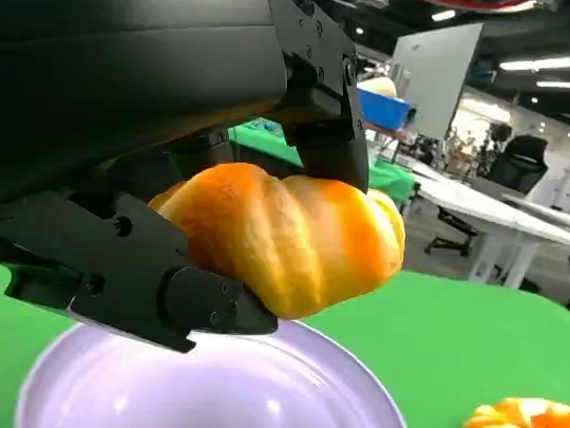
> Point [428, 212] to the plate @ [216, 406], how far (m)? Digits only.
4.78
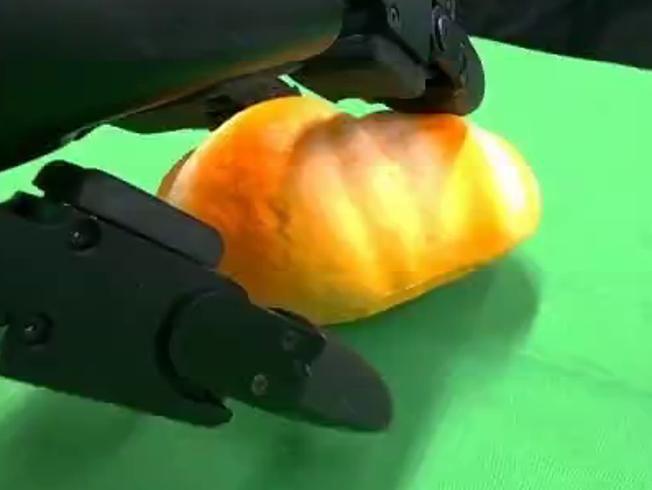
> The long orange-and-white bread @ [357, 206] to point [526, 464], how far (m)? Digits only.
0.07
